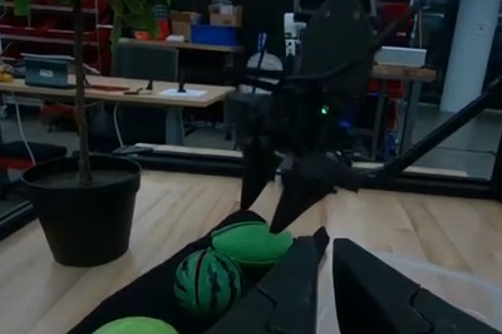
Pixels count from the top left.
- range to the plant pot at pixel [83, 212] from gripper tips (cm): 39.1
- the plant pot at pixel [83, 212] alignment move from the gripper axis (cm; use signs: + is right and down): -22.9, 11.4
